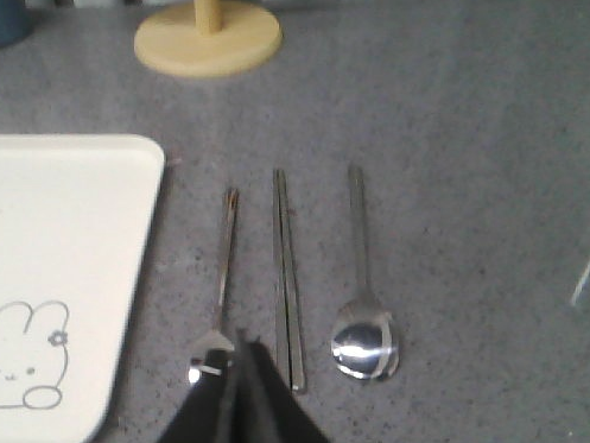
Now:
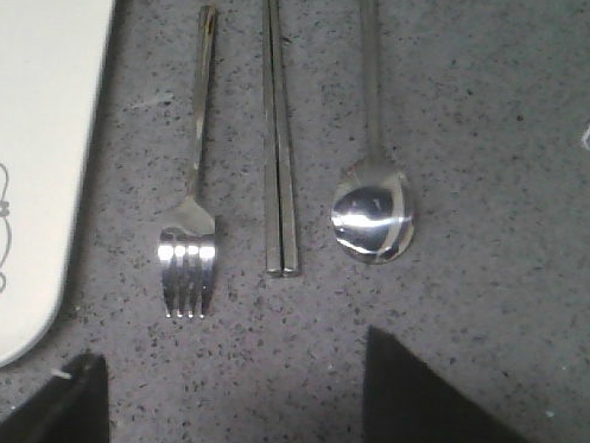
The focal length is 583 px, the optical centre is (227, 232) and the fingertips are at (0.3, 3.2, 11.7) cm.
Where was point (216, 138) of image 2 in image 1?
[236, 284]
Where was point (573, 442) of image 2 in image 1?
out of view
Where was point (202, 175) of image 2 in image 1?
[225, 312]
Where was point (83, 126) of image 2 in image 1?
[131, 274]
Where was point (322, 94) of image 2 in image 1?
[321, 251]
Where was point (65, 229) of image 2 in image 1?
[113, 354]
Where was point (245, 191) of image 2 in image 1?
[260, 325]
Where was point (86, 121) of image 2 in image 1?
[133, 270]
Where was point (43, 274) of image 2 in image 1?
[92, 391]
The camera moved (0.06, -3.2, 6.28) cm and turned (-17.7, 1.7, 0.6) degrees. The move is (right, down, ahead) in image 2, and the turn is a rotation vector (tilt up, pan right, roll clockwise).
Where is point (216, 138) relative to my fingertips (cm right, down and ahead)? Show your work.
Match in image 1: (236, 284)
Lens distortion: small
Corrected for the turn = (236, 284) rotated by (17.7, -1.7, -0.6) degrees = (218, 102)
Shift in y = 102 − 138 = -36 px
Pixels from centre = 102 − 232 = -130 px
Depth = (focal length × move down − pixels from centre × move ahead) ÷ shift = (583 × (-3.2) − (-130) × 6.28) ÷ (-36) = (-1865.6 − (-816.4)) ÷ (-36) = -1049.2 ÷ (-36) = 29.1 cm
Right of the camera = (x − centre x) × depth ÷ focal length = (216 − 227) × 29.1 ÷ 583 = -0.5 cm
Down from the camera = (y − centre y) × depth ÷ focal length = (138 − 232) × 29.1 ÷ 583 = -4.7 cm
From the fingertips = (right, down, depth) − fingertips = (-0.5, -4.7, 29.1) − (0.3, 3.2, 11.7) = (-0.8, -7.9, 17.4) cm
If I closed now, would that point be between the fingertips? no
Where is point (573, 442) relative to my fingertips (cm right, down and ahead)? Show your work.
Match in image 1: out of view, so can't triangulate
Depth ≈ 21.8 cm
Right of the camera = (x − centre x) × depth ÷ focal length = (573 − 227) × 21.8 ÷ 583 = 12.9 cm
Down from the camera = (y − centre y) × depth ÷ focal length = (442 − 232) × 21.8 ÷ 583 = 7.9 cm
From the fingertips = (right, down, depth) − fingertips = (12.9, 7.9, 21.8) − (0.3, 3.2, 11.7) = (12.6, 4.7, 10.1) cm
If I closed now, would that point be between the fingertips? no
